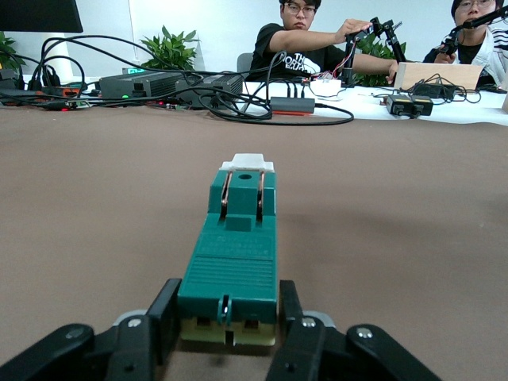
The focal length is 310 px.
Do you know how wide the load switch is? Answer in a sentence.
The width of the load switch is 1.7 inches.
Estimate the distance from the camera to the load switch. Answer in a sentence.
In this image, the depth of the load switch is roughly 6.2 inches.
